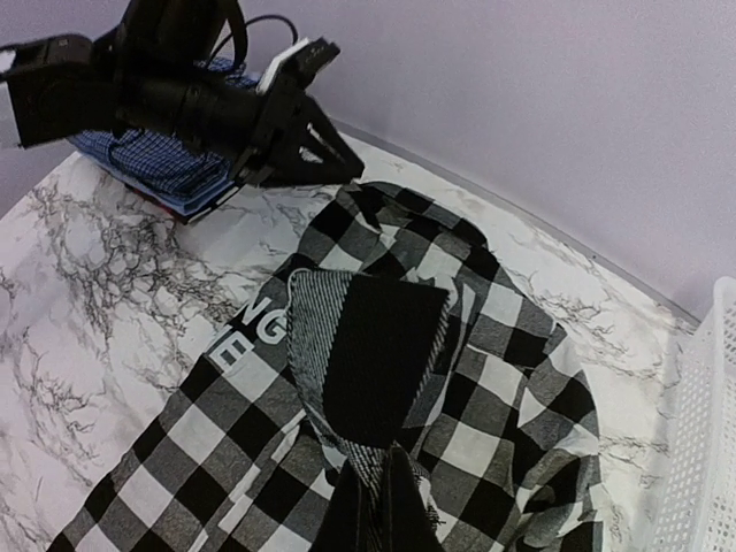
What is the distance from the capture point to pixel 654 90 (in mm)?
276

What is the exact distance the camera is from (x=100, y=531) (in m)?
0.241

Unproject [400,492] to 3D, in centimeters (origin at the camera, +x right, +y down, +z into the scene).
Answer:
(0.9, 4.5, 7.3)

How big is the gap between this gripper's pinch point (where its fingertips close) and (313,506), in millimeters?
236

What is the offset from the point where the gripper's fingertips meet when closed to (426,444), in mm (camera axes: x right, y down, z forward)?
(56, 93, 217)

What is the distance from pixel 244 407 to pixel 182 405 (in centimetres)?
5.6

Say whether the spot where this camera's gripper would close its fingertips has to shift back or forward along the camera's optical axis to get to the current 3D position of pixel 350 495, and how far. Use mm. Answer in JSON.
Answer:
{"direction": "back", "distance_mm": 21}

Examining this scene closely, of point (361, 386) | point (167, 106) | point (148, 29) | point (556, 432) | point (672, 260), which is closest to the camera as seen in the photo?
point (361, 386)

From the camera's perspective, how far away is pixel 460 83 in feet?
1.349

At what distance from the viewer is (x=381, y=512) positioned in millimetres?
74

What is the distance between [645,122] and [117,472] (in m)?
0.598

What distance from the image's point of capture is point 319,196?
0.474 m

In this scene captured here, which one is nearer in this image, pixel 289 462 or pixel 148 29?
pixel 148 29

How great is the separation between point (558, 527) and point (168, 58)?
1.437 ft

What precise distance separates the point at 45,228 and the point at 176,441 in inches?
15.23

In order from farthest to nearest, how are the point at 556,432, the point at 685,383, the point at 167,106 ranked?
the point at 685,383 > the point at 556,432 > the point at 167,106

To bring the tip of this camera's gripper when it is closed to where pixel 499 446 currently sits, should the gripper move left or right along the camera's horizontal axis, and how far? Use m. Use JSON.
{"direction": "right", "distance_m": 0.118}

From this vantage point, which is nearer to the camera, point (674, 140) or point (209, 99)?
point (209, 99)

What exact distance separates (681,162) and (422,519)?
0.429 m

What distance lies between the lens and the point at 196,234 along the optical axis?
1.437ft

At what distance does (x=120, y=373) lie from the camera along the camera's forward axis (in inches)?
13.46

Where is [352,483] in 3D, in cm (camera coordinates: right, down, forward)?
(-0.1, 4.5, 7.7)

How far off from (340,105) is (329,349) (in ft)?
1.714

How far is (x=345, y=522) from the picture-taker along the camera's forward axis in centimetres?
6.4

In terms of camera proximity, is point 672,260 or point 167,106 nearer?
point 167,106

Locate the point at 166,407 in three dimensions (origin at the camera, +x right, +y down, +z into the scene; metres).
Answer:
(-0.172, 0.121, 0.313)

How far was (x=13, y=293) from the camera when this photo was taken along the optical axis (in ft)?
1.259
